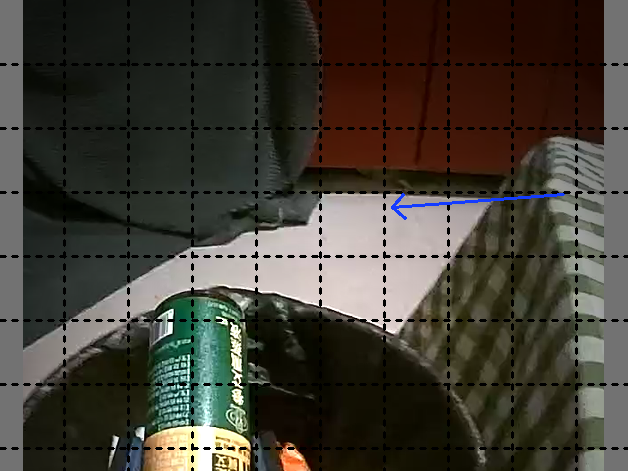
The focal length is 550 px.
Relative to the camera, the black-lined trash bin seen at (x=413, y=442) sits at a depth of 26.4 cm.
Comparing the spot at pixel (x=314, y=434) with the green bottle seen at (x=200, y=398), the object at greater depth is the spot at pixel (x=314, y=434).
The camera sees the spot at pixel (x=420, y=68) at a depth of 123.0 cm.
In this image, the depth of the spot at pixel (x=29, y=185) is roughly 114.3 cm.
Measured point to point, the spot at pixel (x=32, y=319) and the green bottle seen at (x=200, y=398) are 101.4 cm apart.
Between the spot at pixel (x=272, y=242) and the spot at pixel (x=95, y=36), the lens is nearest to the spot at pixel (x=95, y=36).
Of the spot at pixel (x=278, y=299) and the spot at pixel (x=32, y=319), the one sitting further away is the spot at pixel (x=32, y=319).
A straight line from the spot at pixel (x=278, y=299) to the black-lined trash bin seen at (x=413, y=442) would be 10.8 cm long.
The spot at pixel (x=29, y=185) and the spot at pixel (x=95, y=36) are 37.9 cm apart.
